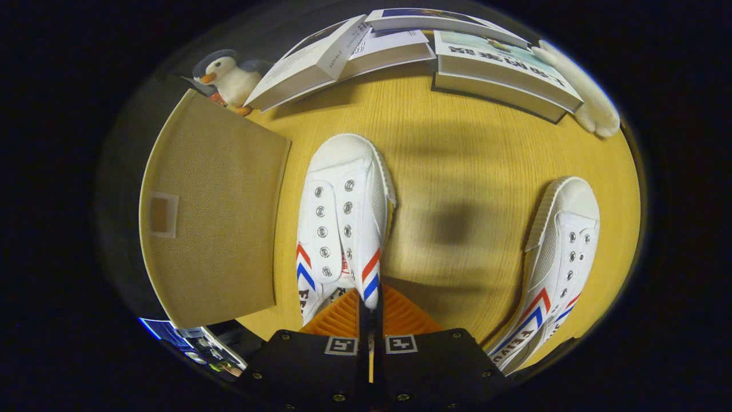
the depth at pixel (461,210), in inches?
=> 5.8 in.
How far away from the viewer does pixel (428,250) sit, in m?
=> 0.155 m.
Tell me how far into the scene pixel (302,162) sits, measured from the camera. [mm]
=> 209 mm.
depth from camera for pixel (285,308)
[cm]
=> 21.6 cm.
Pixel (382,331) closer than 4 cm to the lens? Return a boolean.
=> False
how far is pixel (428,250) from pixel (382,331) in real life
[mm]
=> 93 mm.
